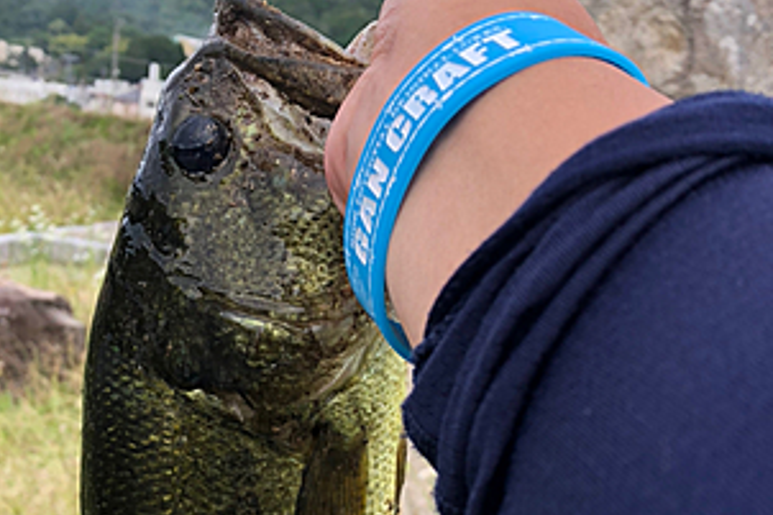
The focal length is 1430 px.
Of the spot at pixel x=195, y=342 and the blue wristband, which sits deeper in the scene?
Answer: The spot at pixel x=195, y=342
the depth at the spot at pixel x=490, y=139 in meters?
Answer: Around 0.239 m
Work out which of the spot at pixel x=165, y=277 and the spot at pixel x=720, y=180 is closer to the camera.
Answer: The spot at pixel x=720, y=180
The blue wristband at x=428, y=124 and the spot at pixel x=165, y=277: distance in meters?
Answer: Around 0.129 m
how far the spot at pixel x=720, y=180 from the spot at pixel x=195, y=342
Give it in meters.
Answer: Around 0.173 m
